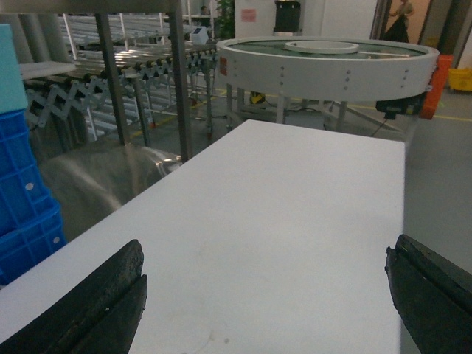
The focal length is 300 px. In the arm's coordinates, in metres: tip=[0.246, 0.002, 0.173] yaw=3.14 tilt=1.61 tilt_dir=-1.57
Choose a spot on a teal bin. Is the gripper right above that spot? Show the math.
Teal bin: at (13, 77)
Where the gripper would land: below the picture
Offset right in the picture ≈ -0.305 m
Offset up in the picture ≈ 0.331 m
Picture right, in the arm's axes = (cos(yaw), sin(yaw)) = (cos(3.14), sin(3.14)) = (-1.000, 0.002)
Picture up, in the arm's axes = (-sin(yaw), cos(yaw)) = (-0.002, -1.000)
Move = offset right · picture right + offset up · picture up = -0.305 · (-1.000, 0.002) + 0.331 · (-0.002, -1.000) = (0.304, -0.332) m
New position = tip + move = (0.246, 0.002) + (0.304, -0.332) = (0.550, -0.330) m
Distance to move = √(0.304² + (-0.332)²) = 0.450 m
Lined up (within 0.02 m)? 0.450 ≥ 0.02, so no
